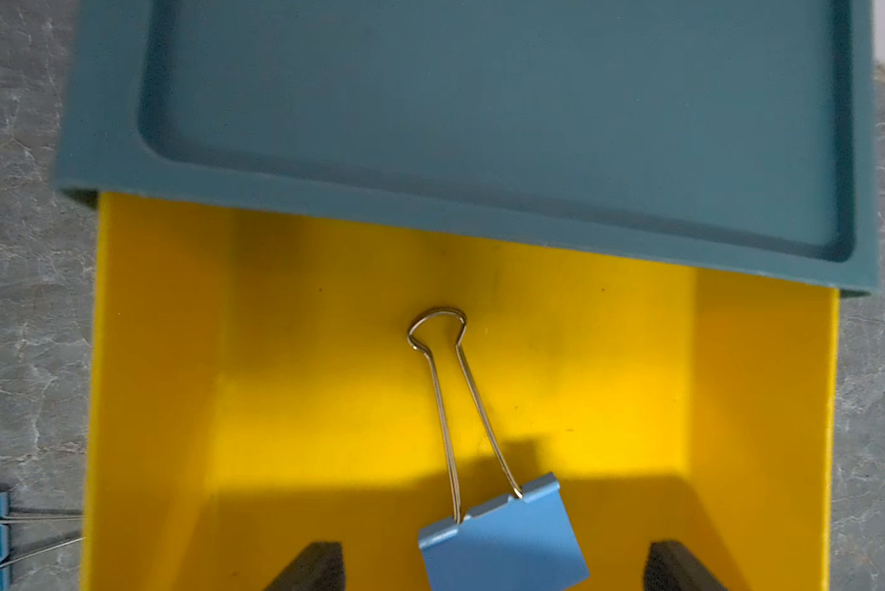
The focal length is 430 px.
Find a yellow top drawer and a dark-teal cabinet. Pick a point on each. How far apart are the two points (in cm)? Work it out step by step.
Yellow top drawer: at (151, 409), depth ≈ 9.8 cm
Dark-teal cabinet: at (499, 80), depth ≈ 9.2 cm
Offset across the image ≈ 10.5 cm
Depth offset = 9.8 − 9.2 = 0.6 cm
Distance = √(offset across the image² + depth offset²) = √(10.5² + 0.6²) = 10.5 cm
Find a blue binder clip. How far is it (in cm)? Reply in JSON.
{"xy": [505, 573], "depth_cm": 13.9}
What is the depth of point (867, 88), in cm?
11.8
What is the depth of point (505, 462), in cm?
15.0
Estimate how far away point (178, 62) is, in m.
0.075
